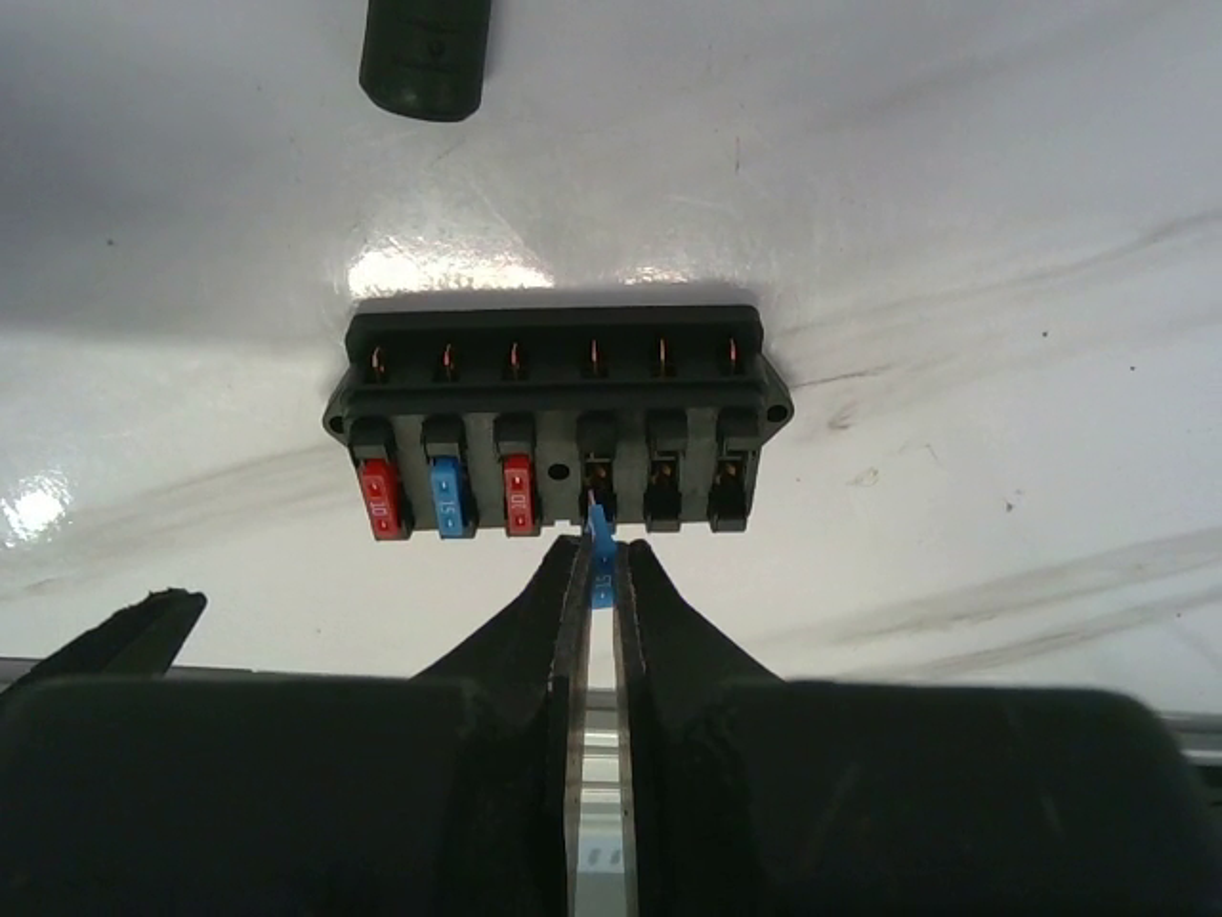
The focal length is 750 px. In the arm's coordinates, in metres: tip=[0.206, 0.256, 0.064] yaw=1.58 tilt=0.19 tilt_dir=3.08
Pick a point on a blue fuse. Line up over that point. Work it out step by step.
Blue fuse: at (447, 469)
Going straight down, the gripper lands at: (589, 473)
Gap right in the image: about -0.030 m
Gap up in the image: about 0.007 m
Image right, in the arm's axes = (cos(yaw), sin(yaw)) = (cos(1.58), sin(1.58)) = (-0.009, 1.000)
Image up, in the arm's axes = (-sin(yaw), cos(yaw)) = (-1.000, -0.009)
Move = gap right * image right + gap up * image up = -0.030 * (-0.009, 1.000) + 0.007 * (-1.000, -0.009) = (-0.007, -0.030) m
Goal = tip + move = (0.206, 0.256) + (-0.007, -0.030) = (0.199, 0.226) m
Distance to move = sqrt((-0.007)^2 + (-0.030)^2) = 0.031 m
Lined up before the move (within 0.02 m)? 0.031 >= 0.02, so no
